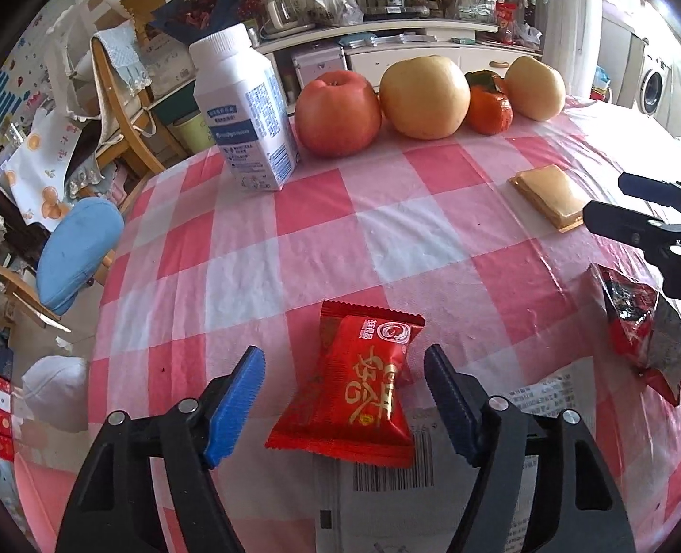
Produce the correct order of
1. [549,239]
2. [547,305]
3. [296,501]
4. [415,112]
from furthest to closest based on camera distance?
[415,112] → [549,239] → [547,305] → [296,501]

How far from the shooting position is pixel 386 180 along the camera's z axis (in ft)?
0.630

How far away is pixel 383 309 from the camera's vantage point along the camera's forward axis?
130mm

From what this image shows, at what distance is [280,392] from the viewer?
127 millimetres

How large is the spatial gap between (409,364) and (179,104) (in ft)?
4.683

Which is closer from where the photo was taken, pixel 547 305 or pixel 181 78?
pixel 547 305

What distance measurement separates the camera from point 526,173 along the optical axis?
16.3 cm

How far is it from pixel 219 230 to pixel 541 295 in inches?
8.97

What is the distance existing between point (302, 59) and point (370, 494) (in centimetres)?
126.1

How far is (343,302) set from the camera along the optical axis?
0.140 meters

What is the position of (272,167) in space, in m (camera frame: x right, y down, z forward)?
(-0.052, -0.082, 0.189)

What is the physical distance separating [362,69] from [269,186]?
44.59 inches

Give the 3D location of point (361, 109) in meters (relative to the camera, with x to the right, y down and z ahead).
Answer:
(0.015, -0.126, 0.177)

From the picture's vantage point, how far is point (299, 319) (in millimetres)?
147

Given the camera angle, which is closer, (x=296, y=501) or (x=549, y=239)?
(x=296, y=501)

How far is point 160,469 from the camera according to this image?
4.25 inches

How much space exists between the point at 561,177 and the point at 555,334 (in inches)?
5.38

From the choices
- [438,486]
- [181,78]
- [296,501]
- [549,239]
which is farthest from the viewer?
[181,78]

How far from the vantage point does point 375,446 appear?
0.258 ft

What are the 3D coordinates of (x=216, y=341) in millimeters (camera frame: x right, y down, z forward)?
(-75, 39, 149)

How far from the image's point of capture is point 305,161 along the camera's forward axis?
0.729 ft

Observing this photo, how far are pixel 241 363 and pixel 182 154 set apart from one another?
156.0 centimetres

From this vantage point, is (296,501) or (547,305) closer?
(296,501)
